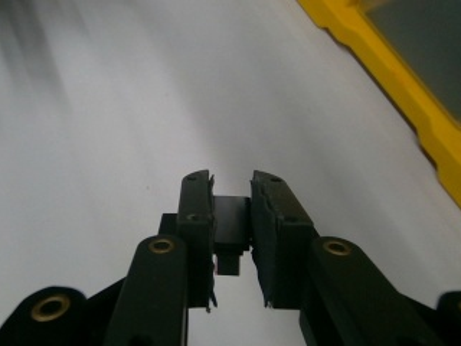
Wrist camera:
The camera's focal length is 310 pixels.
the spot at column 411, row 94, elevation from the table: 24 mm
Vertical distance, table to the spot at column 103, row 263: 0 mm
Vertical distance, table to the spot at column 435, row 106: 25 mm
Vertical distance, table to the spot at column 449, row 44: 55 mm
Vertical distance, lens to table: 201 mm
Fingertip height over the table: 92 mm
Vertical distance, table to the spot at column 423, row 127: 17 mm
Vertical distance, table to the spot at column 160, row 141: 0 mm
